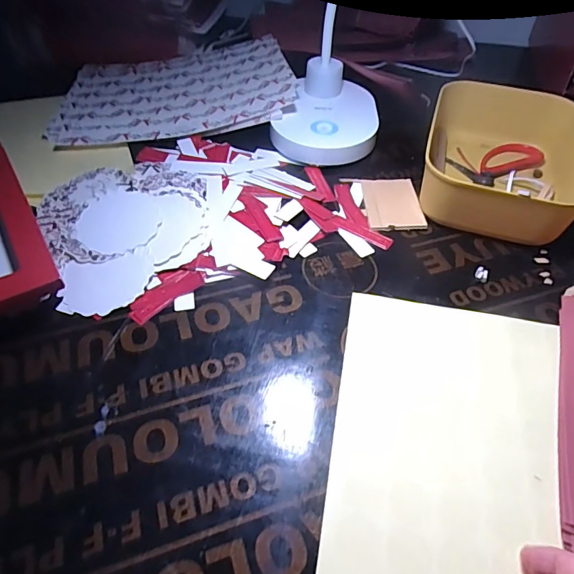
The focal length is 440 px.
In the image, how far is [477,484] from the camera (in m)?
0.261

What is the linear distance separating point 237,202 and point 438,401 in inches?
9.66

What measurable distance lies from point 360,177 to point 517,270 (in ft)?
0.578

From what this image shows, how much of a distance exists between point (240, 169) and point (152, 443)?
0.283 metres

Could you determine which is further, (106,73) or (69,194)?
(106,73)

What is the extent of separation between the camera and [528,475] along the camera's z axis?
264 millimetres

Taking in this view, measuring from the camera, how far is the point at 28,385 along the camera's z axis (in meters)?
0.296

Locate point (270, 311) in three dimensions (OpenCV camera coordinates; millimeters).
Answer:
(-13, 19, 342)

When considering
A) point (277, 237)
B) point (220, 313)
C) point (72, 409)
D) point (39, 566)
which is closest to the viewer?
point (39, 566)

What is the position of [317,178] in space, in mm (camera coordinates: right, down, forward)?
(31, -111, 454)

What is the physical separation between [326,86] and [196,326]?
0.343m

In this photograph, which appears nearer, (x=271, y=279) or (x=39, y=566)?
(x=39, y=566)

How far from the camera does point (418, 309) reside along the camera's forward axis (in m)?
0.349

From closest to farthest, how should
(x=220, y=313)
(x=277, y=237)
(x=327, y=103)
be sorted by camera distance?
(x=220, y=313) < (x=277, y=237) < (x=327, y=103)

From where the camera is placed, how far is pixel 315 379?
0.998 feet

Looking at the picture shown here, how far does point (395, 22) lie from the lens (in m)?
0.599

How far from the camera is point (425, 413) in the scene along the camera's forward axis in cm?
29.3

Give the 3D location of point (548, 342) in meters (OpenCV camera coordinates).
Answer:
(0.194, 0.041, 0.327)

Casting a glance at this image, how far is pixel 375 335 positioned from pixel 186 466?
16.0 centimetres

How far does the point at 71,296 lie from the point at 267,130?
272 mm

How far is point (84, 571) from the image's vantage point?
228 mm

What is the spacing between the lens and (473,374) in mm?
318

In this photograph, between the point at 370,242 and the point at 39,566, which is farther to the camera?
the point at 370,242
